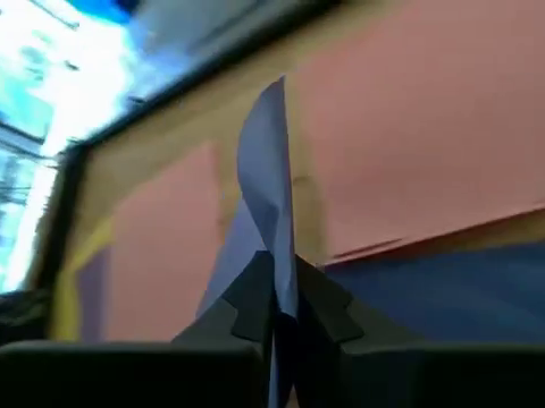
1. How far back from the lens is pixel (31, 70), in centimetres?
~272 centimetres
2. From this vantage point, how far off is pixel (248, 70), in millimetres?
~481 millimetres
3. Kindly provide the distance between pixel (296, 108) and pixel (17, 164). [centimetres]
~296 centimetres
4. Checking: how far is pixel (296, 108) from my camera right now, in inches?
~16 inches
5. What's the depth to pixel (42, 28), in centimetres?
~277 centimetres
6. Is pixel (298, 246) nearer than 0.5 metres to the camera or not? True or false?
true
